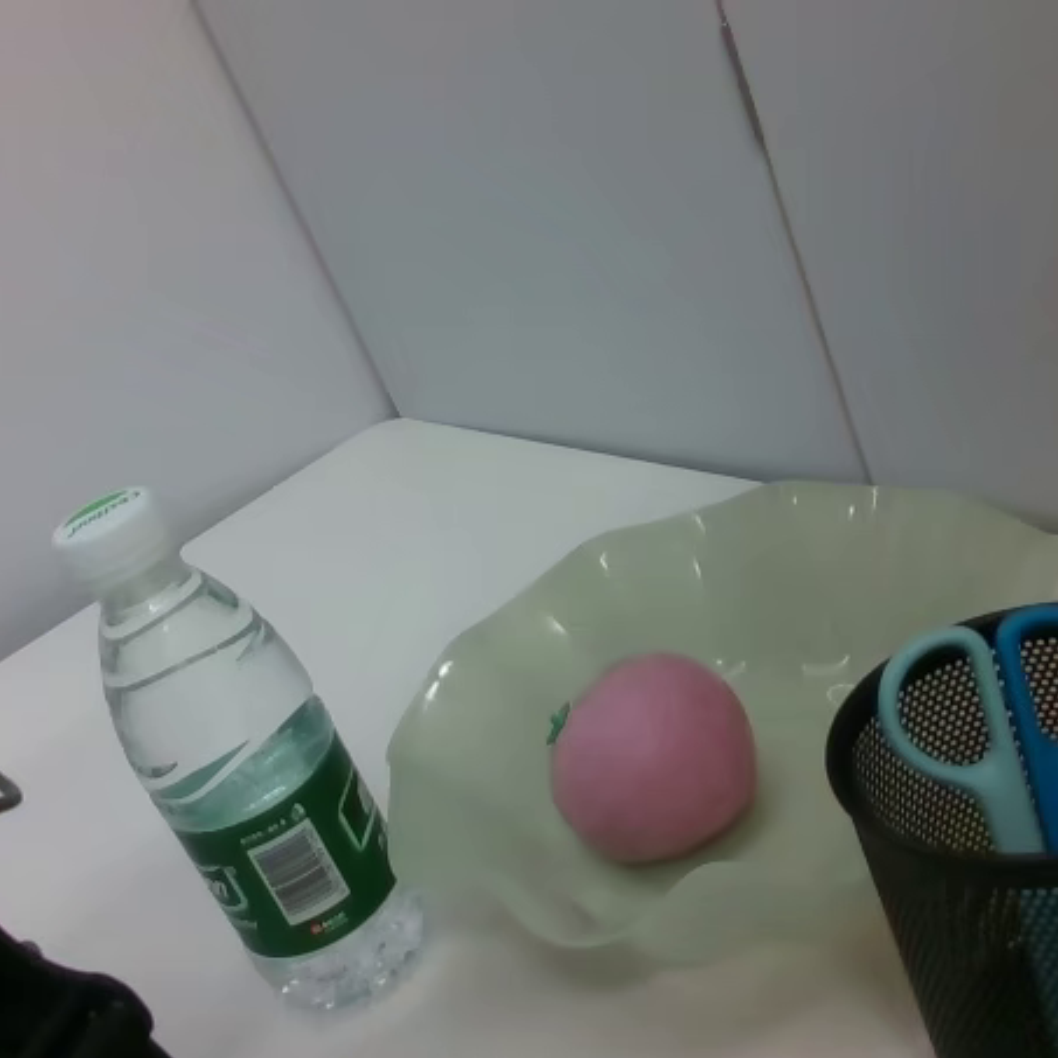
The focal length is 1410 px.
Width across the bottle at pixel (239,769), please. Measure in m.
~0.058 m
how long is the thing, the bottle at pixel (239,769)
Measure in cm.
~18.1 cm
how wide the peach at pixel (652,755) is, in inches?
~2.6 in
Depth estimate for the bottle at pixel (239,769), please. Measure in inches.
~16.4 in
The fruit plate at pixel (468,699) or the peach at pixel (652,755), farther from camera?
The fruit plate
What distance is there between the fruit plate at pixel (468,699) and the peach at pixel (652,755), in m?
~0.094 m
